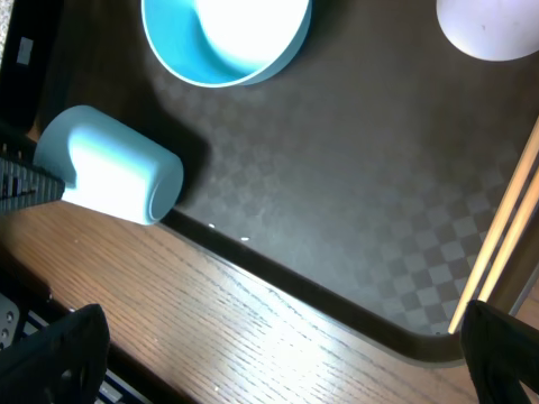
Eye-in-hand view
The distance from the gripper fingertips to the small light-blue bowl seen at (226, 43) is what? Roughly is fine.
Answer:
242 mm.
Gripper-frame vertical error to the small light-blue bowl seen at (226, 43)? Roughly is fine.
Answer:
65 mm up.
